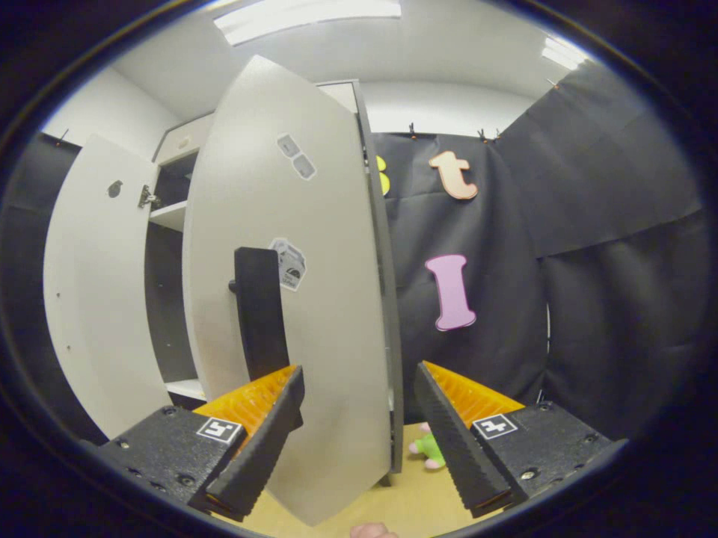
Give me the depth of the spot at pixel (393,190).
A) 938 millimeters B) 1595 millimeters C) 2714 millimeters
A)
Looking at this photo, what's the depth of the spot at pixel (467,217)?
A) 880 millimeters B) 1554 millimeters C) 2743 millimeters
A)
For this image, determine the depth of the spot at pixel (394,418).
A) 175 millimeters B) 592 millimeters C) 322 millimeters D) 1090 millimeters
C)
